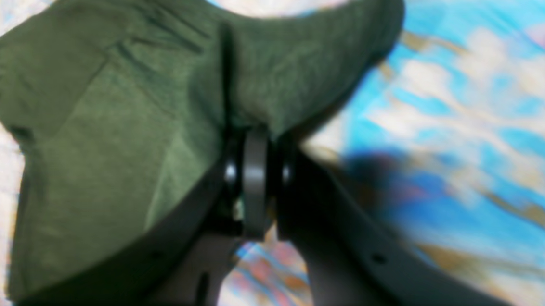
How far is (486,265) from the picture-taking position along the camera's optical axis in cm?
10.0

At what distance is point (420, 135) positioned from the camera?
4.22 inches

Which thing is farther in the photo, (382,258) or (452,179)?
(452,179)

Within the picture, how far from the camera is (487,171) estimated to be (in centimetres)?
9.7

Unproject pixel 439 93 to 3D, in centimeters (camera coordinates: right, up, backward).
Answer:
(6.4, 2.2, -10.3)

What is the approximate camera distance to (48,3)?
0.274 m

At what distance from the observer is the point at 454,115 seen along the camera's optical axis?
10.1cm

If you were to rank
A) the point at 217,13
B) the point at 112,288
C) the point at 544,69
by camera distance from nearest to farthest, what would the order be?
1. the point at 112,288
2. the point at 544,69
3. the point at 217,13

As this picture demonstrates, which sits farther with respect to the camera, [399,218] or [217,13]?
[217,13]

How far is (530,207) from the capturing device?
92 mm

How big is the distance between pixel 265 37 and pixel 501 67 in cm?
9.0

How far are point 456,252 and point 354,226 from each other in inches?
2.66

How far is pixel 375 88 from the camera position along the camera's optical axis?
114mm

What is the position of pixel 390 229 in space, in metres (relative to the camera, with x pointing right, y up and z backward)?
(0.052, -0.034, -0.116)

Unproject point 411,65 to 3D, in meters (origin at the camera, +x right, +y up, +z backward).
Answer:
(0.055, 0.035, -0.107)

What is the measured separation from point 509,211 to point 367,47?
0.078 metres

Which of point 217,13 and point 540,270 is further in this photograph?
point 217,13

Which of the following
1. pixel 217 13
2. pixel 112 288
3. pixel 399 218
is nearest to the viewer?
pixel 112 288

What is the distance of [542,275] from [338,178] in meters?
0.078

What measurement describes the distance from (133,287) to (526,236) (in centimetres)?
12.4

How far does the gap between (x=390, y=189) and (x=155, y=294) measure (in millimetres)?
99

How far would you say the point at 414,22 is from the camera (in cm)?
10.5

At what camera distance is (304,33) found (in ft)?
0.368
